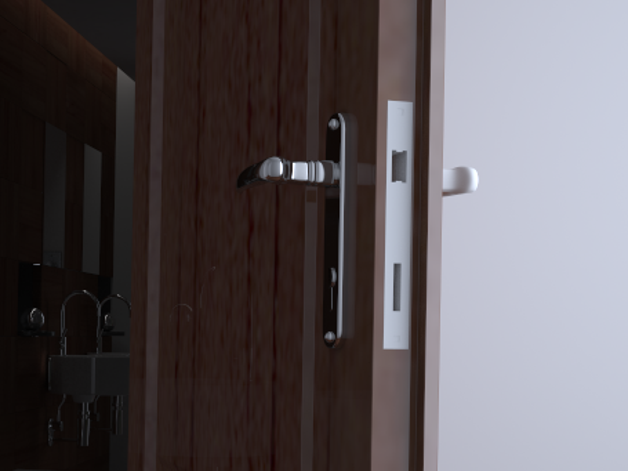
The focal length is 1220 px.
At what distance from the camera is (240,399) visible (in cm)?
92

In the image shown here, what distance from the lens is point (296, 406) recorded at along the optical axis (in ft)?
2.63

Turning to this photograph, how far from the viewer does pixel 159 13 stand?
1246 mm

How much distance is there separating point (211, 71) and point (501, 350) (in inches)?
19.0

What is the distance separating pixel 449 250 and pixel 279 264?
52 cm

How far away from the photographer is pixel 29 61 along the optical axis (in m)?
4.13

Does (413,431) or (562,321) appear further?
(562,321)

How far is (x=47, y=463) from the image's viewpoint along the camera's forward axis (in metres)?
4.02

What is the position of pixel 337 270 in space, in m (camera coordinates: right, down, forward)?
(0.01, 0.02, 0.71)

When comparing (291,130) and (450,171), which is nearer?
(450,171)

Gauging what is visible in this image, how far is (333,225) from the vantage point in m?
0.72

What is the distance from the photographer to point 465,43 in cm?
136

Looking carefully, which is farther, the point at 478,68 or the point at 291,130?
the point at 478,68

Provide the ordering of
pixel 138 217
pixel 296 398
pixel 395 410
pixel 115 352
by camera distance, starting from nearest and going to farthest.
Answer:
pixel 395 410 < pixel 296 398 < pixel 138 217 < pixel 115 352

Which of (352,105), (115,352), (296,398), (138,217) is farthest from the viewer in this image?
(115,352)

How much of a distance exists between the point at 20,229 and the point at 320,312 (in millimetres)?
3482

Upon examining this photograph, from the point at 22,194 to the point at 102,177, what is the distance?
0.28m

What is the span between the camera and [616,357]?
1.31m

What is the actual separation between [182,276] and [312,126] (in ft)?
1.14

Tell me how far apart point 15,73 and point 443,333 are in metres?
3.10

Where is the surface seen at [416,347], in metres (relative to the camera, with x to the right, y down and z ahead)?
(0.06, 0.06, 0.68)

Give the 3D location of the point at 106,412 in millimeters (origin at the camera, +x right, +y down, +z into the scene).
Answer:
(-689, 588, 4012)

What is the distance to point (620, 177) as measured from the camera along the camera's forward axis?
1330 mm
